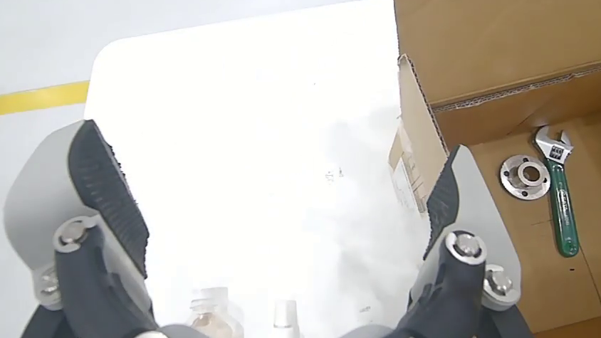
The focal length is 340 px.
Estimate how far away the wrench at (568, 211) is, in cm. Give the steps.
True span: about 13.6 cm
Edges: (553, 139), (577, 253)
Span in the image = sqrt((577 - 553)^2 + (253 - 139)^2) = 116 px
Distance from the camera = focal length * true span / span in the image = 340 * 13.6 / 116 = 39.9 cm
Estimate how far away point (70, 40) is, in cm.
145.0
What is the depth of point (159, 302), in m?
0.44
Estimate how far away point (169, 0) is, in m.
1.43
